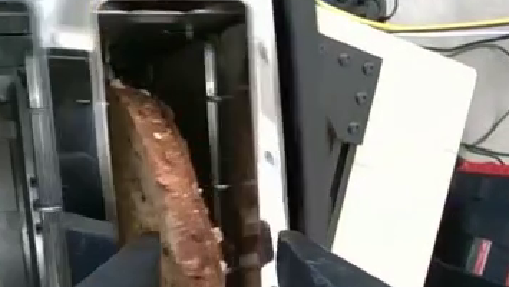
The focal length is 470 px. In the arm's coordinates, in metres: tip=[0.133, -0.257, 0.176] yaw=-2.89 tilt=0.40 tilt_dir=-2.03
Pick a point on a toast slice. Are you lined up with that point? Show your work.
Toast slice: at (177, 266)
Where the gripper would land: (227, 256)
Error right in the picture ≈ -0.013 m
Error up in the picture ≈ -0.001 m
Picture right, in the arm's axes = (cos(yaw), sin(yaw)) = (cos(-2.89), sin(-2.89)) = (-0.969, -0.249)
Picture up, in the arm's axes = (-sin(yaw), cos(yaw)) = (0.249, -0.969)
Move = error right · picture right + error up · picture up = -0.013 · (-0.969, -0.249) + (-0.001) · (0.249, -0.969) = (0.012, 0.004) m
Goal = tip + move = (0.133, -0.257) + (0.012, 0.004) = (0.145, -0.253) m
Length of the move = √(0.012² + 0.004²) = 0.013 m
Lined up (within 0.02 m)? 0.013 < 0.02, so yes
